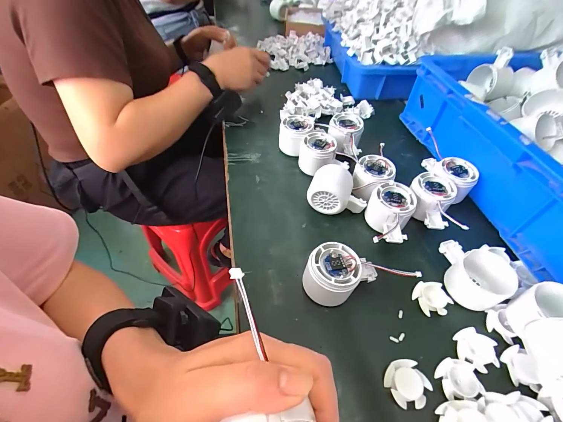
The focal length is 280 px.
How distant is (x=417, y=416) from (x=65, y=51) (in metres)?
0.603

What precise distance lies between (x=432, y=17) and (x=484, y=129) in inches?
10.43

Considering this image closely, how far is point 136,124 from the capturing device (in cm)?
41.4

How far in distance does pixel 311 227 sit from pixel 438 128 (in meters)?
0.305

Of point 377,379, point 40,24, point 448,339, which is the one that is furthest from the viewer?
point 40,24

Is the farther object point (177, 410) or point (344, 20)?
point (344, 20)

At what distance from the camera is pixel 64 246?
0.262m

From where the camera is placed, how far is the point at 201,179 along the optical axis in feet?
2.125

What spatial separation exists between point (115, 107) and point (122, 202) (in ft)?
0.877

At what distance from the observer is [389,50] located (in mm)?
577

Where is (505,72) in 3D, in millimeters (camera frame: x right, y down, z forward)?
(399, -247, 495)

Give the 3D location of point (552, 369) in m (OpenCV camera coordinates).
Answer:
(0.240, 0.140, 0.245)

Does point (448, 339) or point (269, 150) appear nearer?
point (448, 339)

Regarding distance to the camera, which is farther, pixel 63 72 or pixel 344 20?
pixel 344 20

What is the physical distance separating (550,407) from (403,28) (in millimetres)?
653

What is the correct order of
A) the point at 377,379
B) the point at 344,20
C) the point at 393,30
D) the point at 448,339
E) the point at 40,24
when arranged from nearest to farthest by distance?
1. the point at 377,379
2. the point at 448,339
3. the point at 40,24
4. the point at 393,30
5. the point at 344,20

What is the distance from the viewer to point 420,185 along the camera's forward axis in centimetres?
39.7

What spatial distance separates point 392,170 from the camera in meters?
0.407

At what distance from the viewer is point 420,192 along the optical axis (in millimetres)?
392

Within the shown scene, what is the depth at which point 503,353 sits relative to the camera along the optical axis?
11.70 inches

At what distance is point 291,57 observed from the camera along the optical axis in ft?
2.439

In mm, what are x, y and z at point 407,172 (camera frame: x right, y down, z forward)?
(220, -68, 488)

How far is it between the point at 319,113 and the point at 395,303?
0.396m
